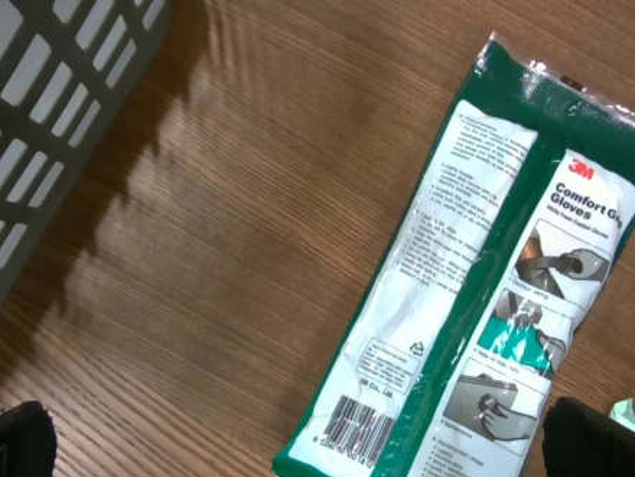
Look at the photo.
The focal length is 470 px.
<question>width of the printed barcode?
1: 0.035 m 2: 0.021 m 3: 0.058 m 4: 0.095 m</question>
<answer>1</answer>
<question>Distance, the printed barcode @ (358, 428) to the green pack @ (406, 448)?
1: 0.031 m 2: 0.015 m</question>
<answer>1</answer>
<question>So how far away from us is the green pack @ (406, 448) in this picture?
1: 0.395 m 2: 0.271 m</question>
<answer>2</answer>
